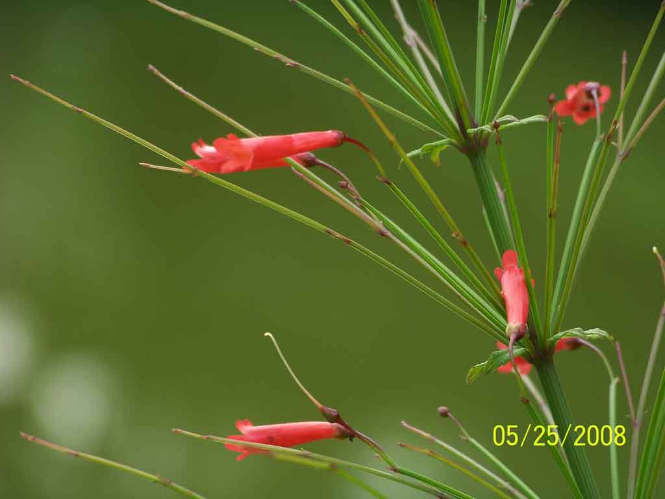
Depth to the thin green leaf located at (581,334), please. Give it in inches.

7.8 inches

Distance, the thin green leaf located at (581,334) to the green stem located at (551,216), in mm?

21 millimetres

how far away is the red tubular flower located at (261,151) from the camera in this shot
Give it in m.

0.199 metres

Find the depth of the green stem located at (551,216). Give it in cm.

19.8 centimetres

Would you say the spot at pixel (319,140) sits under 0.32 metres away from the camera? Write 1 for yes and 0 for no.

1

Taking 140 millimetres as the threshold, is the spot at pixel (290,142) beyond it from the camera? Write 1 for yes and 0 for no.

1

